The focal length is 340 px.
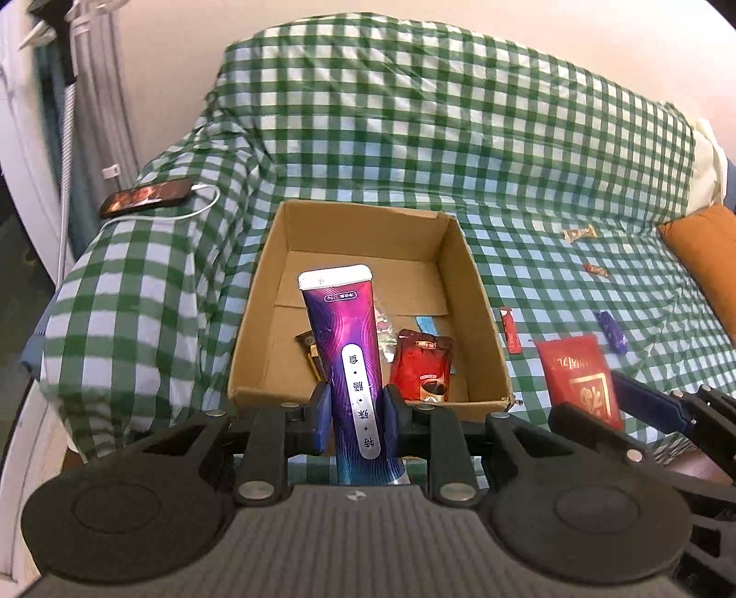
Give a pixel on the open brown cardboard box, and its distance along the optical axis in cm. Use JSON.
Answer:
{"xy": [478, 294], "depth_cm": 42.7}

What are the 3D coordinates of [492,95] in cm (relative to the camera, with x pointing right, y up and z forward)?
(31.8, 50.3, 65.3)

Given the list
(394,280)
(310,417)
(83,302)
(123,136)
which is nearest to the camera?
(310,417)

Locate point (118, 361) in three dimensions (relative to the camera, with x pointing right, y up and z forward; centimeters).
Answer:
(-25.1, -5.7, 29.1)

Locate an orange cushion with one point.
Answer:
(704, 257)

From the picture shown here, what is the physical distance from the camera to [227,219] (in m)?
0.544

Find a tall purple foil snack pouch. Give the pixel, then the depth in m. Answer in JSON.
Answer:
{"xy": [342, 340], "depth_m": 0.162}

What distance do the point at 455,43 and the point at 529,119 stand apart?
10.30 inches

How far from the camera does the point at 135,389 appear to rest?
0.970 ft

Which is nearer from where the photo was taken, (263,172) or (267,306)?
(267,306)

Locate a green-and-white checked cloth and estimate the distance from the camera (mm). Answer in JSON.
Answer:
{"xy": [414, 138], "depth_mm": 715}

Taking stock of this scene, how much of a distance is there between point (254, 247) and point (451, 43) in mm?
635

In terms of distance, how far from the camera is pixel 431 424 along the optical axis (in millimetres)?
92

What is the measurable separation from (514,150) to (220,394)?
0.823 metres

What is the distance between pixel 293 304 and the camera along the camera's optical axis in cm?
50.7

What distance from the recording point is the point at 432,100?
663 millimetres

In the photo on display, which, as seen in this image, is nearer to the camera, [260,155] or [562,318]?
[562,318]

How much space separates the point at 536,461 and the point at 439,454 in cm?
2.3

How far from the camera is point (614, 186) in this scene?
749 millimetres

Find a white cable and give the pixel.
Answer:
[202,207]

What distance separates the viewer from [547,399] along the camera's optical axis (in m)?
0.449

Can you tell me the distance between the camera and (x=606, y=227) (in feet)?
2.580

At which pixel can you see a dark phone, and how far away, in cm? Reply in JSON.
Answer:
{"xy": [146, 197], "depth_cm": 44.0}
